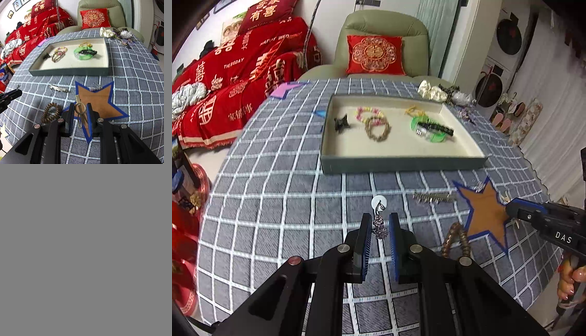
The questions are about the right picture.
depth of the white disc at (x=378, y=201)
Report lengths in cm. A rough figure will do. Answer in JSON. -> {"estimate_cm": 14}
What's the length of the vector from the white disc at (x=378, y=201) to the point at (x=262, y=152)? Report lengths in cm. A rough figure will do. Answer in JSON. -> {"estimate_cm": 23}
i need the depth for the point at (x=276, y=159)
Report lengths in cm. A rough figure will do. Answer in JSON. -> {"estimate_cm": 22}
Give me the depth of the shallow tray at (x=400, y=164). Report lengths in cm. A rough figure will do. Answer in JSON. -> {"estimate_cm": 22}
What distance is the point at (x=436, y=177) from the camera at? Report lengths in cm. A rough figure will do. Answer in JSON. -> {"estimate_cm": 24}
